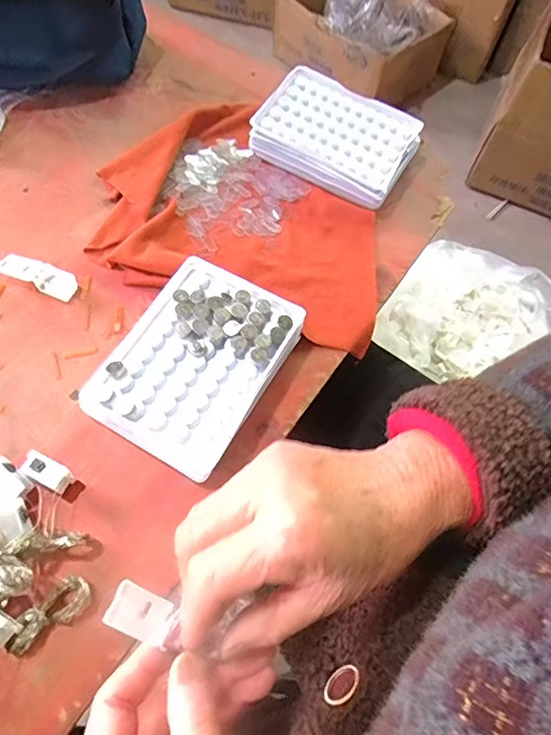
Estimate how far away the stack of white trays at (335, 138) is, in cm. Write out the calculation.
Edge pixels: (264, 101), (404, 170)
True size ≈ 13.9 cm
Size in pixels = √((404 − 264)² + (170 − 101)²) = 156 px
Focal length ≈ 500 px
Distance = focal length × true size / size in pixels = 500 × 13.9 / 156 = 44.6 cm
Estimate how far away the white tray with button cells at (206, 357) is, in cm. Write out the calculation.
Edge pixels: (245, 280), (136, 446)
True size ≈ 13.3 cm
Size in pixels = √((245 − 136)² + (446 − 280)²) = 199 px
Distance = focal length × true size / size in pixels = 500 × 13.3 / 199 = 33.4 cm
